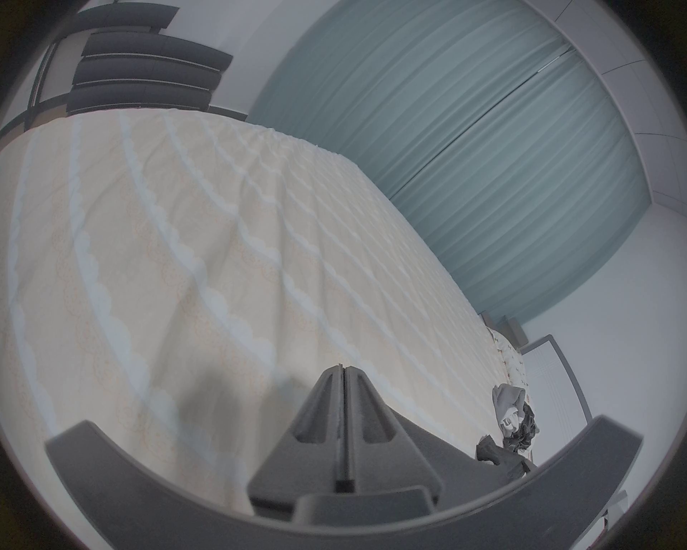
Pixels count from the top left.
depth at the point at (491,398): 46.1 cm
distance from the point at (255,263) to the point at (491,398): 79.8 cm
larger camera distance the point at (262,323) or the point at (432,157): The point at (432,157)
the point at (375,142) to the point at (383,205) depth separation: 39.9 cm
the point at (483,330) depth from viewpoint: 97.0 cm
